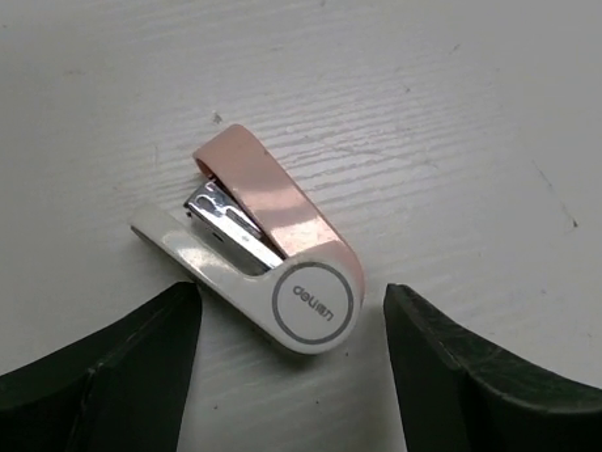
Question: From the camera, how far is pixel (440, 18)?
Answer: 17.8 centimeters

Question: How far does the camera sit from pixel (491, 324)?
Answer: 16.0 centimeters

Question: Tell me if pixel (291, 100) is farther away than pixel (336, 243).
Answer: yes

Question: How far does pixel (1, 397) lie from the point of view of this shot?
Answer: 7.0 centimeters

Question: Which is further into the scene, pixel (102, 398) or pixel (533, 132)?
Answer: pixel (533, 132)

